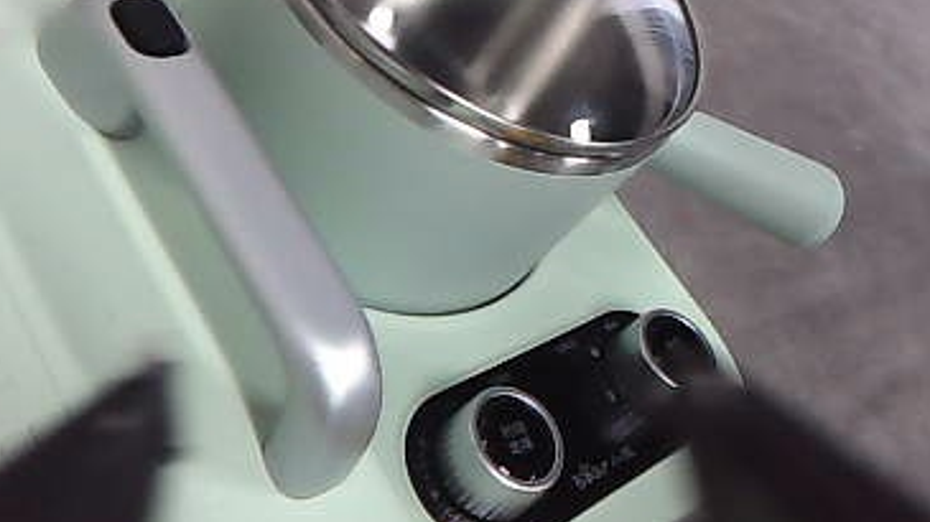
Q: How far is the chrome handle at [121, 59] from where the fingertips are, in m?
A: about 0.189 m
